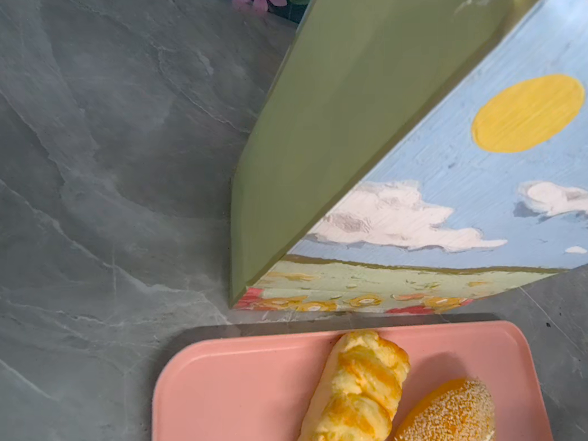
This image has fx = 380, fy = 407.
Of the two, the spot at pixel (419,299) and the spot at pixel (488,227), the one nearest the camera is the spot at pixel (488,227).
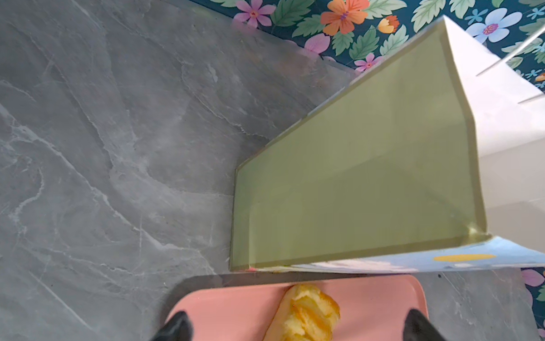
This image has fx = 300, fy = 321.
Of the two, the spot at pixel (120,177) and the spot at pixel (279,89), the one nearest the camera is the spot at pixel (120,177).
